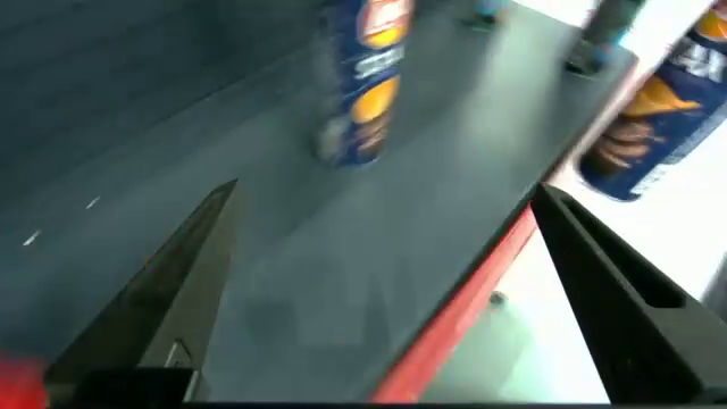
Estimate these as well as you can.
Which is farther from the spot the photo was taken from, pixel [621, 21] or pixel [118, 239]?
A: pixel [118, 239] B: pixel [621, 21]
B
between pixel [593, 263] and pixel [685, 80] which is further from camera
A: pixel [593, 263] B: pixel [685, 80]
B
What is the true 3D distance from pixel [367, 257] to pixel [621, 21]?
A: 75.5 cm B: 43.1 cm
B
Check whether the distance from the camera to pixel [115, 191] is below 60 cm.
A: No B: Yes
B
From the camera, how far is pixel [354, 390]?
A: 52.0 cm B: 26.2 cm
B
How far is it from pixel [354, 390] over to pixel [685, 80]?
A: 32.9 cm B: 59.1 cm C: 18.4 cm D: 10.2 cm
A
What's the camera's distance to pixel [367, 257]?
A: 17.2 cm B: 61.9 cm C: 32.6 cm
C
